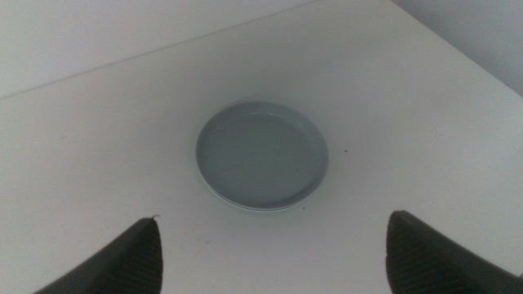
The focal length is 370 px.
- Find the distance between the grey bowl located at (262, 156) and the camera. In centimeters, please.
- The grey bowl located at (262, 156) has a depth from the camera of 53.6 centimeters.
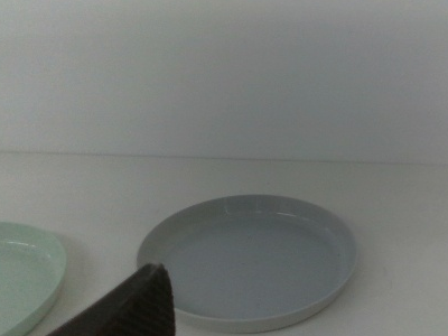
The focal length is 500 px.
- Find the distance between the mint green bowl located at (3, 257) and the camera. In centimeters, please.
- The mint green bowl located at (3, 257) has a depth from the camera of 44.1 centimeters.
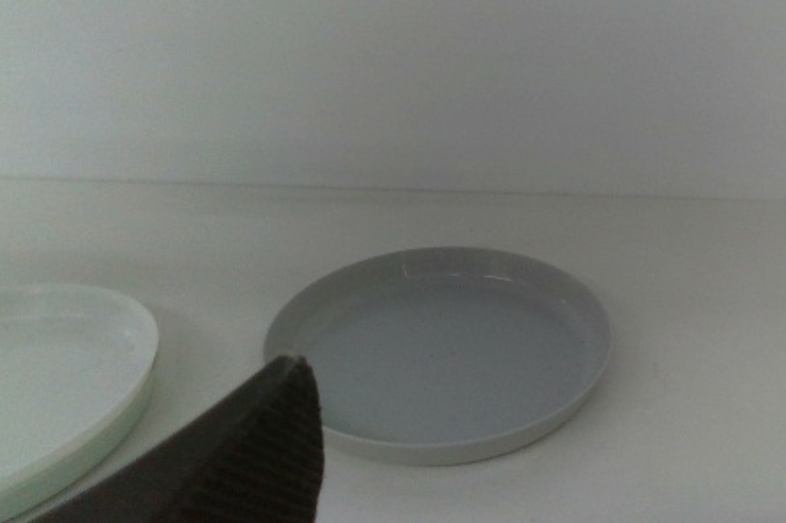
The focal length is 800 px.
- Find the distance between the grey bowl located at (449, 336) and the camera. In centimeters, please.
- The grey bowl located at (449, 336) has a depth from the camera of 46.1 centimeters.
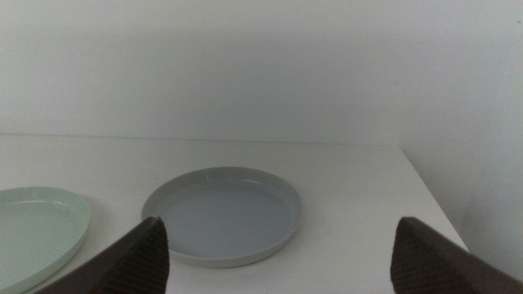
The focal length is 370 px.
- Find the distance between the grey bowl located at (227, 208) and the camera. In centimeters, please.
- The grey bowl located at (227, 208) has a depth from the camera of 46.1 centimeters.
